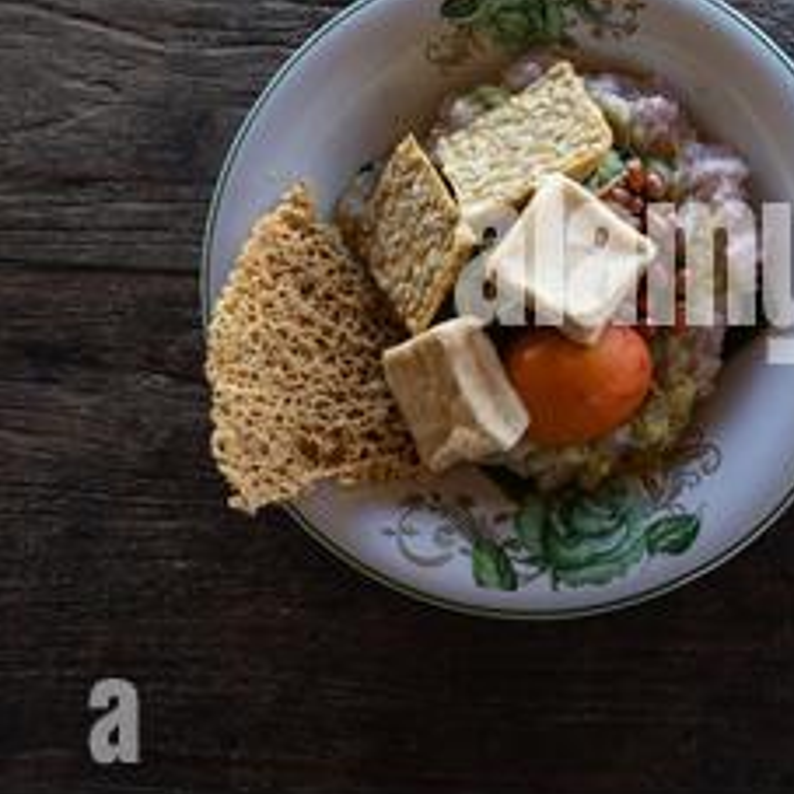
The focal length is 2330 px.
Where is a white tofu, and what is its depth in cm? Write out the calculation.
Position in the image: (571, 260)
Edges: (522, 215), (620, 306)
Size in pixels = sqrt((620 - 522)^2 + (306 - 215)^2) = 134 px
Real size: about 4.3 cm
Distance from the camera = focal length * real size / size in pixels = 2330 * 4.3 / 134 = 74.8 cm
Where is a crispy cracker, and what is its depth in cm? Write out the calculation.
Position in the image: (302, 365)
Edges: (288, 194), (309, 484)
Size in pixels = sqrt((309 - 288)^2 + (484 - 194)^2) = 291 px
Real size: about 9.8 cm
Distance from the camera = focal length * real size / size in pixels = 2330 * 9.8 / 291 = 78.5 cm
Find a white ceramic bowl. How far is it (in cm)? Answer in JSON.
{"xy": [753, 390], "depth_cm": 80.0}
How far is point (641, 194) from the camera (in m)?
0.795
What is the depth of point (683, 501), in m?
0.791
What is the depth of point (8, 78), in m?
0.855
